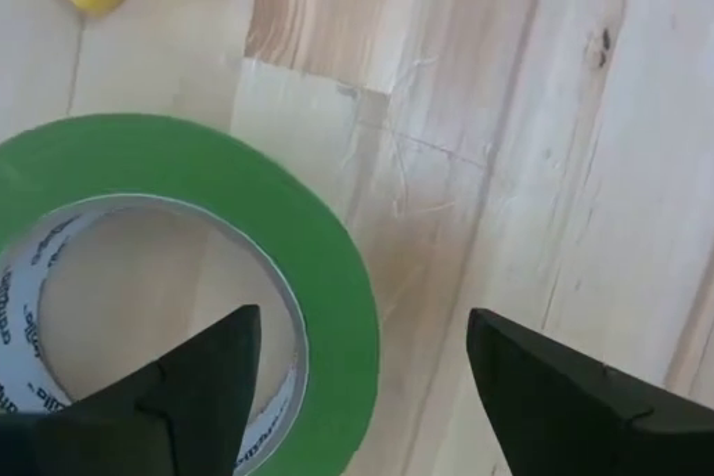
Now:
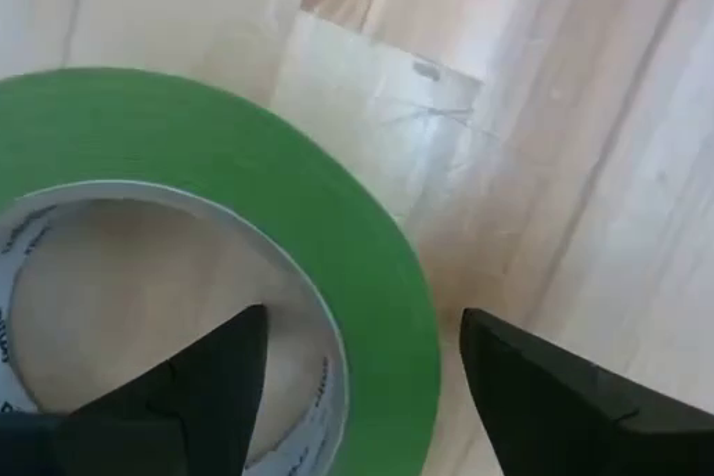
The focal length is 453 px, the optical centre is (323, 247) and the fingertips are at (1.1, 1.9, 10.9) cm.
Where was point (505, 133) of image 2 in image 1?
[417, 132]
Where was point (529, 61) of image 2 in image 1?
[425, 75]
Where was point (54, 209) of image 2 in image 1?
[69, 225]
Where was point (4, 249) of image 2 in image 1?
[33, 261]
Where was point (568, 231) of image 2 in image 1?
[479, 204]
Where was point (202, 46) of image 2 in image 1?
[171, 90]
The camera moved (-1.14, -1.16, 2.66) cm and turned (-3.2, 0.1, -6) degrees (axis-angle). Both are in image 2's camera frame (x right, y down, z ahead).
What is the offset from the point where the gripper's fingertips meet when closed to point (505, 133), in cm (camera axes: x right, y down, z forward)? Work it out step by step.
Same point in image 1: (417, 132)
Lens distortion: small
Without the rotation = (417, 132) rotated by (3.2, -0.1, 6) degrees = (431, 115)
Shift in x = 431 − 505 = -74 px
Pixels from centre = 431 − 323 = 108 px
Depth = (focal length × move right − pixels from centre × move ahead) / shift = (453 × (-1.14) − 108 × 2.66) / (-74) = (-516.42 − 287.28) / (-74) = -803.7 / (-74) = 10.9 cm
Right of the camera = (x − centre x) × depth / focal length = (505 − 323) × 10.9 / 453 = 4.4 cm
Down from the camera = (y − centre y) × depth / focal length = (133 − 247) × 10.9 / 453 = -2.7 cm
From the fingertips = (right, down, depth) − fingertips = (4.4, -2.7, 10.9) − (1.1, 1.9, 10.9) = (3.3, -4.6, 0.0) cm
Between the fingers? no
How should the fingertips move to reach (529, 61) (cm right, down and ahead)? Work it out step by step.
Same point in image 1: (425, 75)
Lens distortion: small
Without the rotation = (425, 75) rotated by (3.2, -0.1, 6) degrees = (446, 57)
Shift in x = 446 − 529 = -83 px
Pixels from centre = 446 − 323 = 123 px
Depth = (focal length × move right − pixels from centre × move ahead) / shift = (453 × (-1.14) − 123 × 2.66) / (-83) = (-516.42 − 327.18) / (-83) = -843.6 / (-83) = 10.2 cm
Right of the camera = (x − centre x) × depth / focal length = (529 − 323) × 10.2 / 453 = 4.6 cm
Down from the camera = (y − centre y) × depth / focal length = (61 − 247) × 10.2 / 453 = -4.2 cm
From the fingertips = (right, down, depth) − fingertips = (4.6, -4.2, 10.2) − (1.1, 1.9, 10.9) = (3.5, -6.1, -0.7) cm
Between the fingers? no
